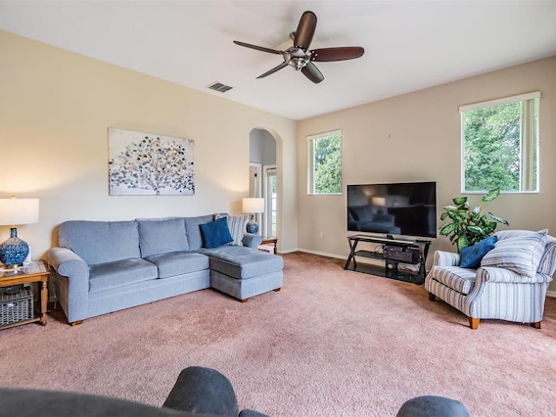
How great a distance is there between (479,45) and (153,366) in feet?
14.5

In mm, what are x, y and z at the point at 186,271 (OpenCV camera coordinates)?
(-1100, 763, 3434)

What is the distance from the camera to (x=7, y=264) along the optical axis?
2.66 meters

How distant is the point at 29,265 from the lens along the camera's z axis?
9.48 feet

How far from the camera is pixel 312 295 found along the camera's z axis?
3.47 metres

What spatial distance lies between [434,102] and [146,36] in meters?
3.96

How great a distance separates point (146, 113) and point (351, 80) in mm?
2955

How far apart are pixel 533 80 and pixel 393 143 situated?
1.86 metres

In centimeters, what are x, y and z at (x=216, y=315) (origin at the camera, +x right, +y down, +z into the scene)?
(-62, 109, 288)

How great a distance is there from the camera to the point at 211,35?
2.98 metres

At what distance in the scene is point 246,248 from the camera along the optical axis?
157 inches

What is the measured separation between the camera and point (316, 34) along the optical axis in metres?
2.92

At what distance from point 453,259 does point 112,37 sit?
4.53m

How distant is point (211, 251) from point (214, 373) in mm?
3004

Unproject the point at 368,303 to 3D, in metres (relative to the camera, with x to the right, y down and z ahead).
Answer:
(1.04, 1.09, 3.17)

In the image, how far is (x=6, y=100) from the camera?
9.96ft

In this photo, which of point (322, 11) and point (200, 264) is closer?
point (322, 11)

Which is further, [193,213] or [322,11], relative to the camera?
[193,213]

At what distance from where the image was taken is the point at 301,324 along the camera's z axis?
267 centimetres

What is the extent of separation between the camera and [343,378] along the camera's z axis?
187cm

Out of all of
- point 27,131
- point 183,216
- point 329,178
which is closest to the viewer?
point 27,131

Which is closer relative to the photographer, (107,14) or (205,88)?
(107,14)

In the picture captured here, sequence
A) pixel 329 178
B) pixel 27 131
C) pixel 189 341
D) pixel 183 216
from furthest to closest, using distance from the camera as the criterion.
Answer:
1. pixel 329 178
2. pixel 183 216
3. pixel 27 131
4. pixel 189 341
